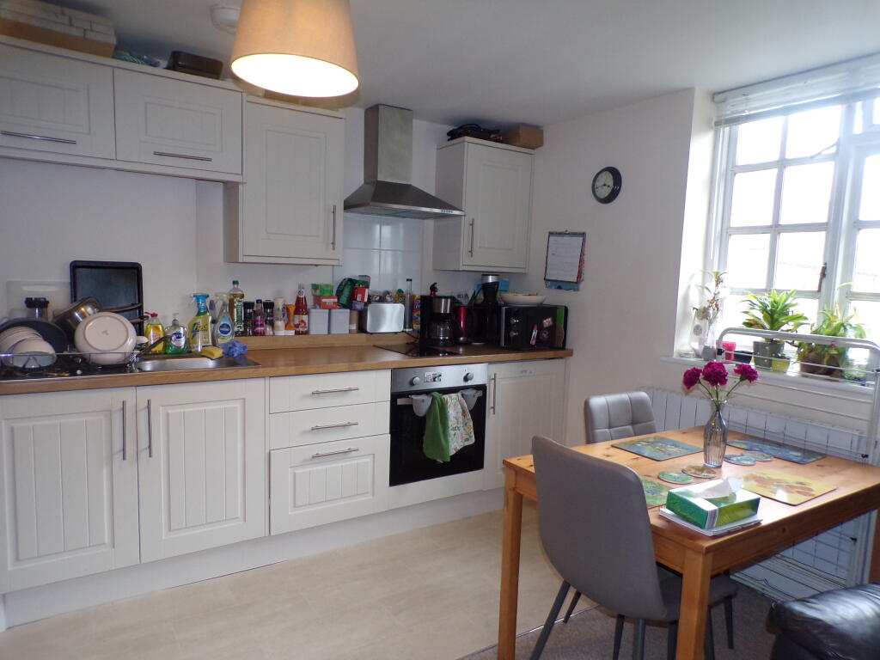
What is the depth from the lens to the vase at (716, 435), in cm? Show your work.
Edges: (717, 404), (714, 468)
True size across the line of sight ≈ 20.7 cm
Size in the image = √((717 − 714)² + (468 − 404)²) = 64 px
Focal length ≈ 610 px
Depth = focal length × true size ÷ size in the image = 610 × 20.7 ÷ 64 = 197.3 cm
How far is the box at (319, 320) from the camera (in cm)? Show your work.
Edges: (318, 308), (318, 335)
True size across the line of sight ≈ 15.0 cm
Size in the image = 335 − 308 = 27 px
Depth = focal length × true size ÷ size in the image = 610 × 15.0 ÷ 27 = 338.9 cm
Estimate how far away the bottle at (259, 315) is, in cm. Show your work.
Edges: (258, 299), (258, 335)
True size across the line of sight ≈ 19.5 cm
Size in the image = 335 − 299 = 36 px
Depth = focal length × true size ÷ size in the image = 610 × 19.5 ÷ 36 = 330.4 cm
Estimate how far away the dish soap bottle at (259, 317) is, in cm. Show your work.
Edges: (258, 299), (258, 335)
True size across the line of sight ≈ 19.5 cm
Size in the image = 335 − 299 = 36 px
Depth = focal length × true size ÷ size in the image = 610 × 19.5 ÷ 36 = 330.4 cm
